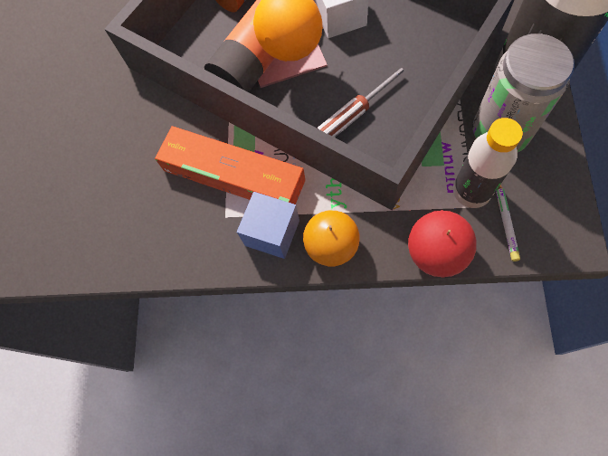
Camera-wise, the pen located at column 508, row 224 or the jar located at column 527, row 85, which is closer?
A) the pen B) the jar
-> B) the jar
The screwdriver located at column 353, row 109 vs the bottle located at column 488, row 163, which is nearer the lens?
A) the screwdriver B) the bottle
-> B) the bottle
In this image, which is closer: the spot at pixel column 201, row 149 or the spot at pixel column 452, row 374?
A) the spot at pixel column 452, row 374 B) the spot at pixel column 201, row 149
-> B) the spot at pixel column 201, row 149
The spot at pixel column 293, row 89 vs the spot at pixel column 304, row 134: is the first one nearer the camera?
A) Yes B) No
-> B) No
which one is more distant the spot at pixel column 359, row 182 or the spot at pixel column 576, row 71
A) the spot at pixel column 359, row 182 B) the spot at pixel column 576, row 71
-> B) the spot at pixel column 576, row 71
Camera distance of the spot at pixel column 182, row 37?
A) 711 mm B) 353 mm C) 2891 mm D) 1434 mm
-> A) 711 mm
